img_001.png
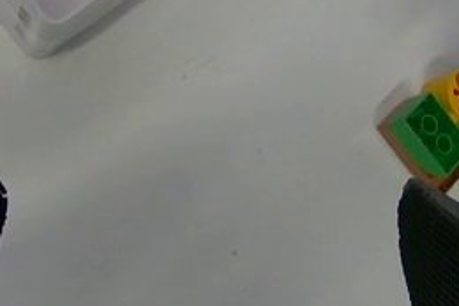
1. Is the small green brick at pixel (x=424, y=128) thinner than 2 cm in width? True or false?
False.
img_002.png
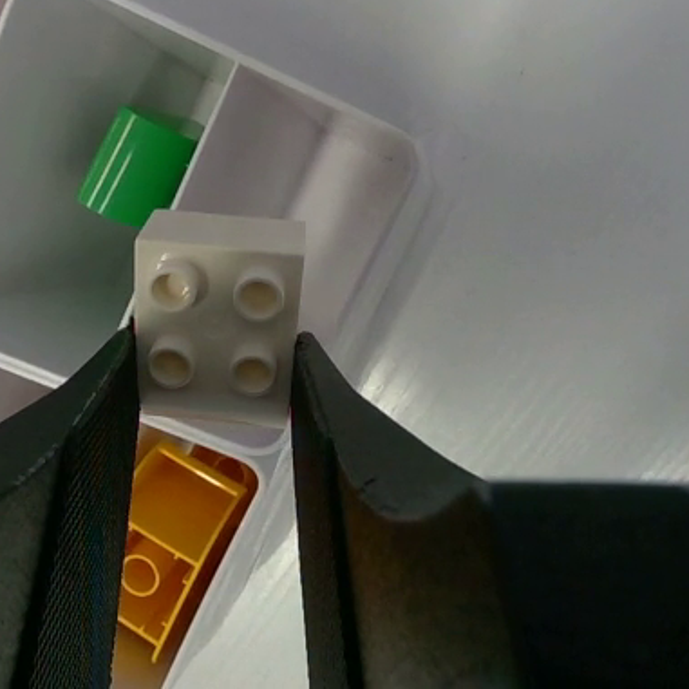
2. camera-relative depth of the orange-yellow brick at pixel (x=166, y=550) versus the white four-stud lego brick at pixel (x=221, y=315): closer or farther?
farther
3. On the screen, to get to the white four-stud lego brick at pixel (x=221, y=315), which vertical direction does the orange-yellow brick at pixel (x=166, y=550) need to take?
up
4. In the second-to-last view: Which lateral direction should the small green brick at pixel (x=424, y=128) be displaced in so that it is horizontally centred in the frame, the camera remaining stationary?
left
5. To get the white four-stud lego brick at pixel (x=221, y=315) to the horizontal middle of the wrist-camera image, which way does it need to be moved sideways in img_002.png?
right
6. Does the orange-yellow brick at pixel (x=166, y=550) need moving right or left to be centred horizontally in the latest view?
right
